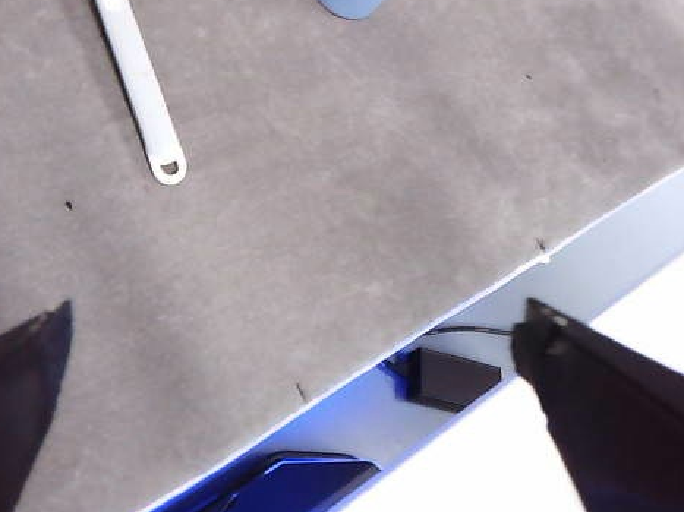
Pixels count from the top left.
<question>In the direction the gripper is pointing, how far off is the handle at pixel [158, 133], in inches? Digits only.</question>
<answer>10.0</answer>
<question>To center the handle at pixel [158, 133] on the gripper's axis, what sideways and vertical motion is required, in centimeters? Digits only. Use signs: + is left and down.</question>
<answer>(8.0, 3.2)</answer>
